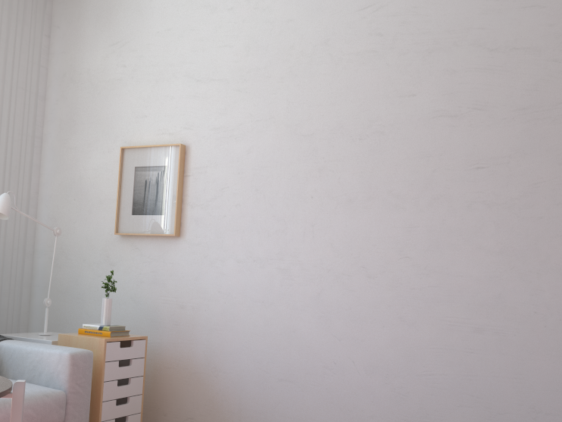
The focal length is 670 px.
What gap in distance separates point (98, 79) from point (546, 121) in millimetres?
2614

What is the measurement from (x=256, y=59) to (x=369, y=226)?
3.73ft

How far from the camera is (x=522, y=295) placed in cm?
299

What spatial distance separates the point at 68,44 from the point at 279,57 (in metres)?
1.53

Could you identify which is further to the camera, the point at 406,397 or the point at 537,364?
the point at 406,397

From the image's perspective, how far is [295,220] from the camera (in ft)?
11.5

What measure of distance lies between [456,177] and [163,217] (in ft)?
5.31

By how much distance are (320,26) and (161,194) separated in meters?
1.26

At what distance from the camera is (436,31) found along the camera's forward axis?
10.9 feet

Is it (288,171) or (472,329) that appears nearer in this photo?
(472,329)

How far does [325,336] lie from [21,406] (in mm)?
2002

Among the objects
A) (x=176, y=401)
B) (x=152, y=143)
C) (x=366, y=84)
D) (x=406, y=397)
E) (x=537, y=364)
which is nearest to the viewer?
(x=537, y=364)

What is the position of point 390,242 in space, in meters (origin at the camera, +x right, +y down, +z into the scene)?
(0.53, 0.16, 3.27)

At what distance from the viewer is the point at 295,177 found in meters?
3.53

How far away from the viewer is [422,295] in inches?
125

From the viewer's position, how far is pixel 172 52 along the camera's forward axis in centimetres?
397

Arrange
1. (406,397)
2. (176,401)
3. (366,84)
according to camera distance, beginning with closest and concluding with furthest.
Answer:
(406,397)
(366,84)
(176,401)

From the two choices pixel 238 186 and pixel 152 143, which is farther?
pixel 152 143

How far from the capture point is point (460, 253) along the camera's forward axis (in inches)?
123

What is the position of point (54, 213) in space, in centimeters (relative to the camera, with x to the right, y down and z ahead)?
(-144, 1, 421)

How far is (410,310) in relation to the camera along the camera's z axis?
3.18 metres

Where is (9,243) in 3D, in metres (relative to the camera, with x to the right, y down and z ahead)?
(-1.63, 0.19, 3.97)

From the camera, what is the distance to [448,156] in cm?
320
